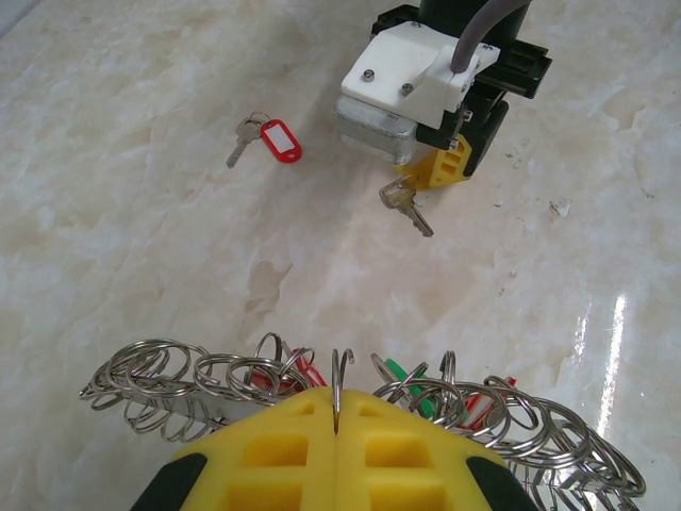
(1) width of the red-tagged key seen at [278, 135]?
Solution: around 2.2 cm
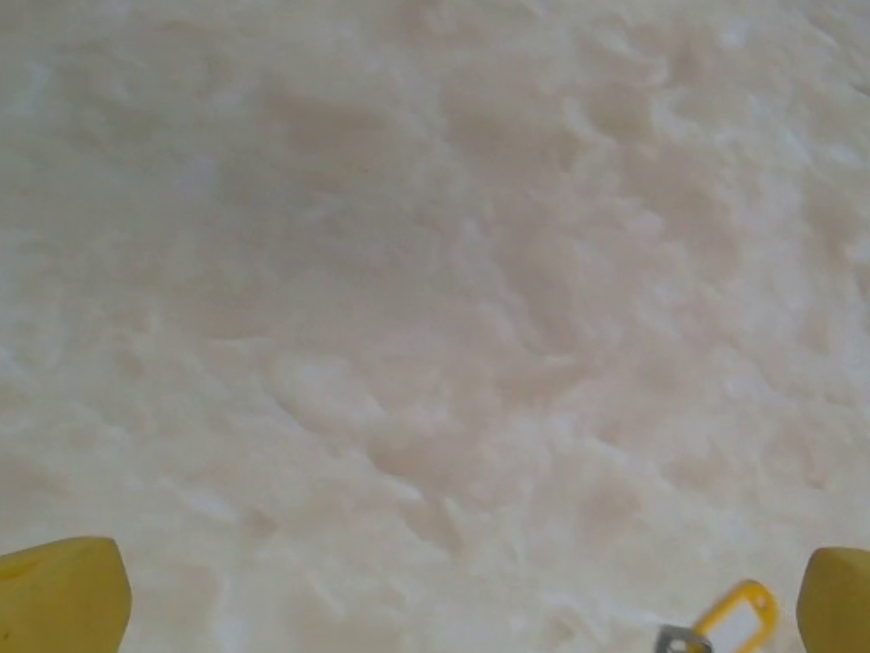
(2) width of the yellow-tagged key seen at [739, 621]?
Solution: around 2.5 cm
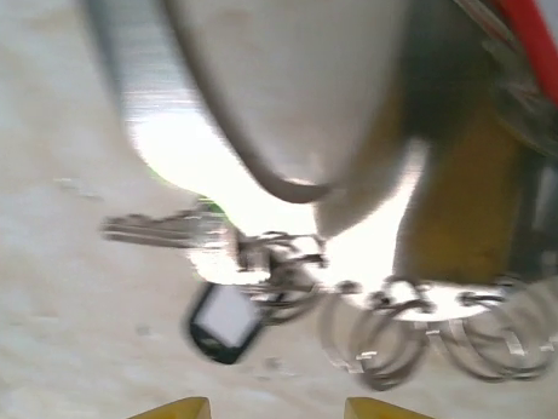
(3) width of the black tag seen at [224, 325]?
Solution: around 2.1 cm
